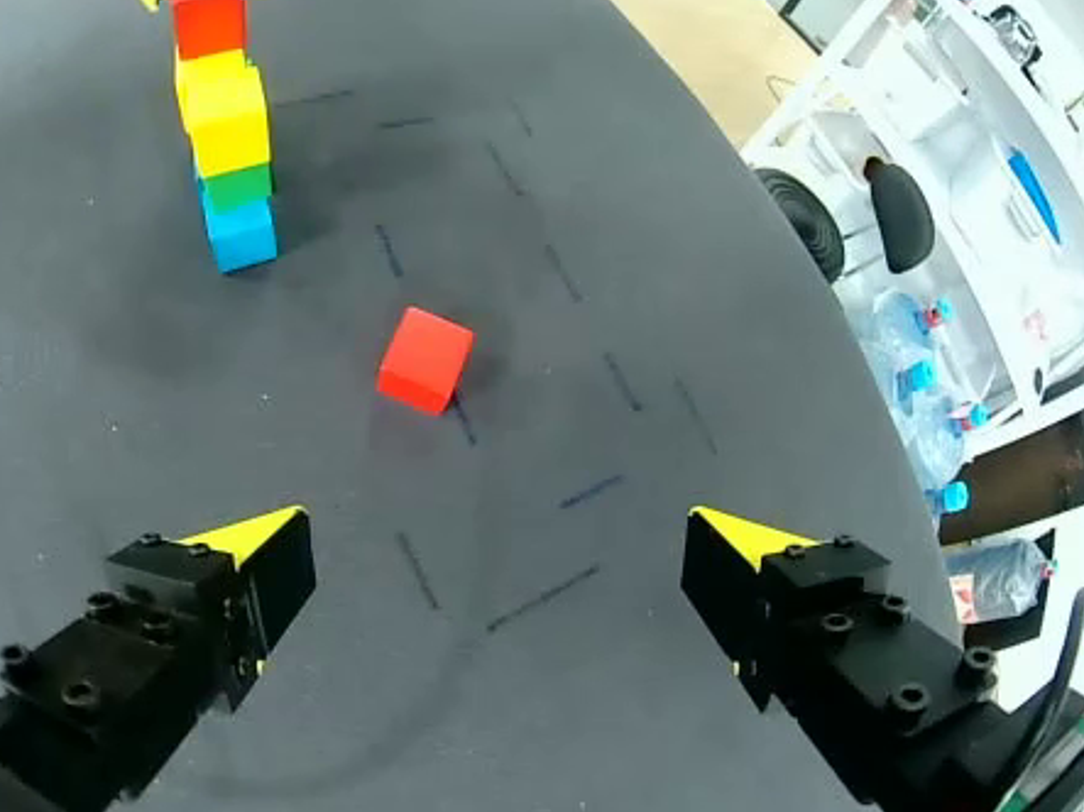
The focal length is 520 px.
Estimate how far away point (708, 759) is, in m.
0.183
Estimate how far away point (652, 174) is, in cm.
33.1
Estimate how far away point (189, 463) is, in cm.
18.2
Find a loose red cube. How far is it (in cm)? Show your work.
Pixel: (424, 363)
Opposite edges: (387, 345), (462, 377)
Apparent size = √((462 − 387)² + (377 − 345)²) = 82 px
Actual size ≈ 3.2 cm
Distance from the camera = focal length × actual size ÷ apparent size = 520 × 3.2 ÷ 82 = 20.3 cm
